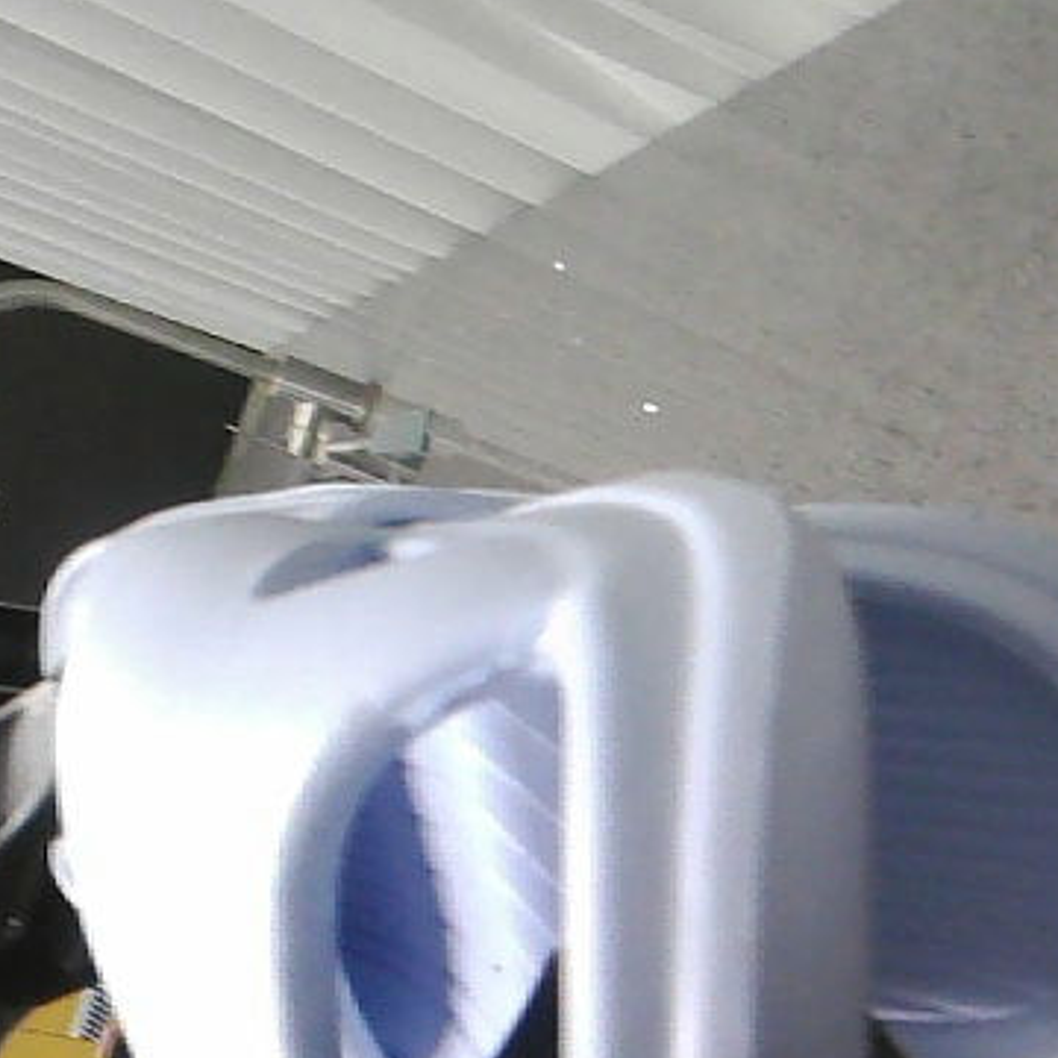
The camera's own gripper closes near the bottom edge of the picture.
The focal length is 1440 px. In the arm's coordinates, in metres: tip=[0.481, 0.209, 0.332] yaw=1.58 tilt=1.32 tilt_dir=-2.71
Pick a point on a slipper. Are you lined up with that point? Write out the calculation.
Slipper: at (700, 750)
Spot straight below the gripper: right of the picture
Offset right in the picture ~ 0.036 m (measured parallel to the ground, though from here the point appears left of the landing spot)
Offset up in the picture ~ -0.001 m
Picture right, in the arm's axes = (cos(yaw), sin(yaw)) = (cos(1.58), sin(1.58)) = (-0.009, 1.000)
Picture up, in the arm's axes = (-sin(yaw), cos(yaw)) = (-1.000, -0.009)
Move = offset right * picture right + offset up * picture up = 0.036 * (-0.009, 1.000) + (-0.001) * (-1.000, -0.009) = (0.001, 0.036) m
New position = tip + move = (0.481, 0.209) + (0.001, 0.036) = (0.482, 0.245) m
Distance to move = sqrt(0.001**2 + 0.036**2) = 0.036 m
Lined up (within 0.02 m)? 0.036 >= 0.02, so no
